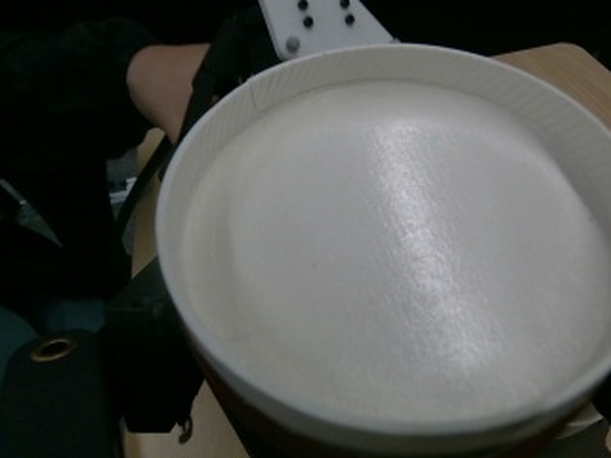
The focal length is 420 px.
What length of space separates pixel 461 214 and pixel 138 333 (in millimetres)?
65

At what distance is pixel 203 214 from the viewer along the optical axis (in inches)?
3.43

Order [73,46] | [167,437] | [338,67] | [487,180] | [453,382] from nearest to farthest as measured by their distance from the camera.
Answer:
[453,382], [487,180], [338,67], [73,46], [167,437]

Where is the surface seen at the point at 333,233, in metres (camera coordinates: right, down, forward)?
(0.006, 0.001, 0.085)

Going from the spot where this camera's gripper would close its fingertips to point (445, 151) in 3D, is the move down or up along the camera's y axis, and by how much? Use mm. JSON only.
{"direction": "up", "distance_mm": 25}

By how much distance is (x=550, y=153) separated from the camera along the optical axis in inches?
3.54

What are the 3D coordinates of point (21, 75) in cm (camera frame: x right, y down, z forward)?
(-19.1, -10.4, 29.8)

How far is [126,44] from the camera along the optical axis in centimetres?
28.1

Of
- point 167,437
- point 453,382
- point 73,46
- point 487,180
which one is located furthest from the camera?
point 167,437

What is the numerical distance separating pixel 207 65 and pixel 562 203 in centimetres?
17.4

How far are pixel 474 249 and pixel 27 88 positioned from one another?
1.077 feet

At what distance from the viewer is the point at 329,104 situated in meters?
0.108

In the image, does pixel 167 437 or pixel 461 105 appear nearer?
pixel 461 105

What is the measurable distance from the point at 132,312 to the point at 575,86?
0.594 m

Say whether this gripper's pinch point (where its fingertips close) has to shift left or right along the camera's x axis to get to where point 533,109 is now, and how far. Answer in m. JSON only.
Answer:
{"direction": "right", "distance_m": 0.036}

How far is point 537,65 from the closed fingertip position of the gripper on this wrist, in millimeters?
554

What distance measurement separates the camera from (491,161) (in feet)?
0.301

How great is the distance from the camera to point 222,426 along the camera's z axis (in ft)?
1.021

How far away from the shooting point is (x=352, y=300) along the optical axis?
0.077 metres

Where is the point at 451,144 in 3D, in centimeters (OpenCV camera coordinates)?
(3.5, -2.0, 9.7)

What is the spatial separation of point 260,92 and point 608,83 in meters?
0.577

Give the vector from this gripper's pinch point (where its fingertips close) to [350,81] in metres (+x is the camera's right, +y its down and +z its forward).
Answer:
(-0.007, -0.047, 0.002)

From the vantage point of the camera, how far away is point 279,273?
8.1 centimetres

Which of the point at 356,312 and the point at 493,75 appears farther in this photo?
the point at 493,75

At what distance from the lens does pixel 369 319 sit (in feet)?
0.244

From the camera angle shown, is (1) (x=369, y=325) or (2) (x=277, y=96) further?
(2) (x=277, y=96)

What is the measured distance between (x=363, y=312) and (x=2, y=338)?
346 mm
